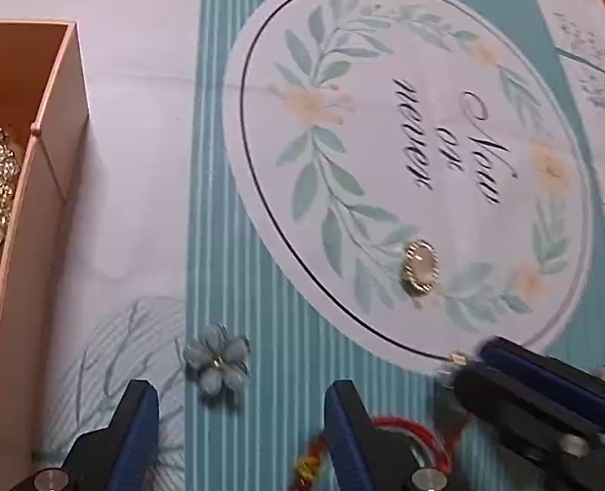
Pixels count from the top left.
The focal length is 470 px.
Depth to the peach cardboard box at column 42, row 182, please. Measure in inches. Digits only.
4.3

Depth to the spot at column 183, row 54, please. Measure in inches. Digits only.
6.7

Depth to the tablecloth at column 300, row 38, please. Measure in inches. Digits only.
7.5

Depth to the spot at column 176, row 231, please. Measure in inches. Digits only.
6.0

